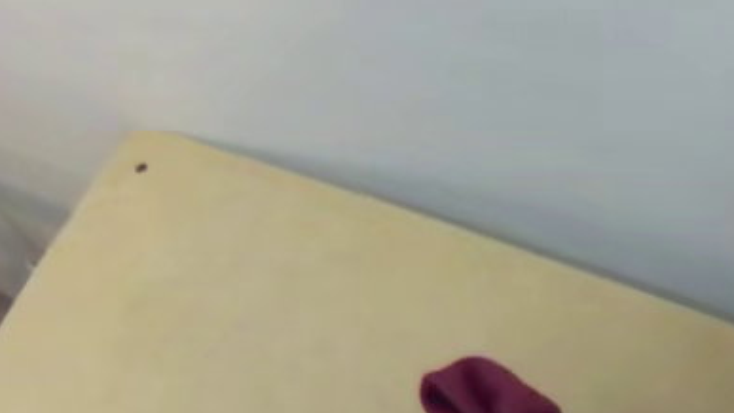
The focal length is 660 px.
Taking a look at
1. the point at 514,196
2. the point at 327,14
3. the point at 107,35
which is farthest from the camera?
the point at 107,35

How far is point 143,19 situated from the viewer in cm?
30.9

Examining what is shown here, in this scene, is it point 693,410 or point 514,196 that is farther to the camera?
point 514,196

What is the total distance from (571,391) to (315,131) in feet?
0.57

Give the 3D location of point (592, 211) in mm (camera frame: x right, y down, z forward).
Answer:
(101, 1, 283)

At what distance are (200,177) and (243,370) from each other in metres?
0.12

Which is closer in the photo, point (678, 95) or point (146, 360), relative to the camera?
point (678, 95)

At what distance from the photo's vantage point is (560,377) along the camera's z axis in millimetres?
259

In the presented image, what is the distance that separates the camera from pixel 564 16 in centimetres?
21.7

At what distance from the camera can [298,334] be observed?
0.28 metres

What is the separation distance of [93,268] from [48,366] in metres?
0.06

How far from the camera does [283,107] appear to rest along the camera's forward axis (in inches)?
12.50

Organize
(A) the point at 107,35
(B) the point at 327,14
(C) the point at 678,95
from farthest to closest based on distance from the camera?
1. (A) the point at 107,35
2. (B) the point at 327,14
3. (C) the point at 678,95

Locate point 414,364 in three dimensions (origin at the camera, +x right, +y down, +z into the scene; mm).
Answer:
(19, 67, 270)

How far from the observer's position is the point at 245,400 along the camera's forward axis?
0.882 ft

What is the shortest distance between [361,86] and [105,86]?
176 millimetres

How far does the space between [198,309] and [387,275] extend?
9.1 centimetres

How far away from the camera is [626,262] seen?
0.30m

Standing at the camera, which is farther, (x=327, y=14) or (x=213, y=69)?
(x=213, y=69)

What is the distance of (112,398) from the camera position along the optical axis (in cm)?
27.6

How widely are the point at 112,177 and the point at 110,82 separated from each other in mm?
55

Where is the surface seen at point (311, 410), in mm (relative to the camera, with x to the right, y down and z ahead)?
(-25, 84, 264)

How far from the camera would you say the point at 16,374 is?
0.949ft
